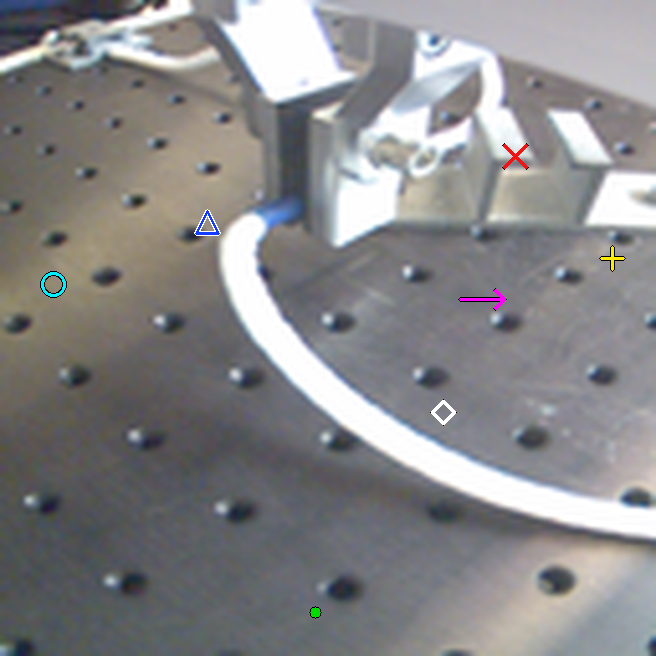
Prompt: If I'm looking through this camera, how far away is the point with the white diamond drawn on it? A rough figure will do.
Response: 14 centimetres.

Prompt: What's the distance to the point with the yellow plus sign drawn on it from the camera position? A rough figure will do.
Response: 16 centimetres.

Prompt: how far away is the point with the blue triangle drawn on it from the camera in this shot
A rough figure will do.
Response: 18 centimetres.

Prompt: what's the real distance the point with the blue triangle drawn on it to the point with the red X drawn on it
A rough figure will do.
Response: 8 centimetres.

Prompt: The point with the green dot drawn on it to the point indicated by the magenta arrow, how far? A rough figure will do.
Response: 9 centimetres.

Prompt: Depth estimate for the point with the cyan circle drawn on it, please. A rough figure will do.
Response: 16 centimetres.

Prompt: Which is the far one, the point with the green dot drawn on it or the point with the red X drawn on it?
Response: The point with the red X drawn on it.

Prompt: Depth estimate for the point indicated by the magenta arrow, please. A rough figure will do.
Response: 16 centimetres.

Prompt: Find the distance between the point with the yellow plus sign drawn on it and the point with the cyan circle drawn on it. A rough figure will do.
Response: 13 centimetres.

